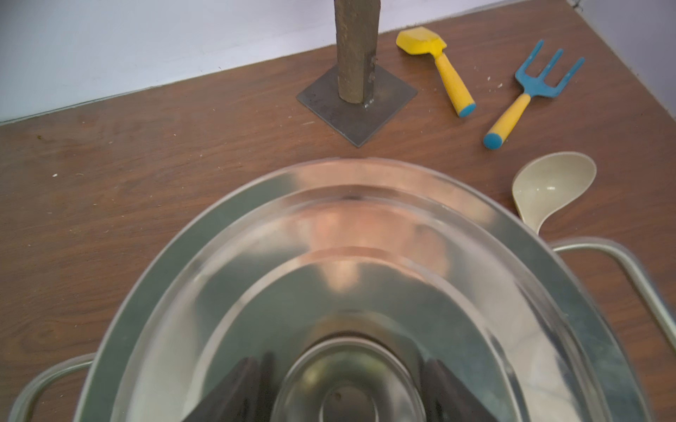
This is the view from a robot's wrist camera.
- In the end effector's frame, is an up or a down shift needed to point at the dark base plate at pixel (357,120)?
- up
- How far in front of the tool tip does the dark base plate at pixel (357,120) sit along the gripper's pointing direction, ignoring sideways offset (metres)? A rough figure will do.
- about 0.35 m
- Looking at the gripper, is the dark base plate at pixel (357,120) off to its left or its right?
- right
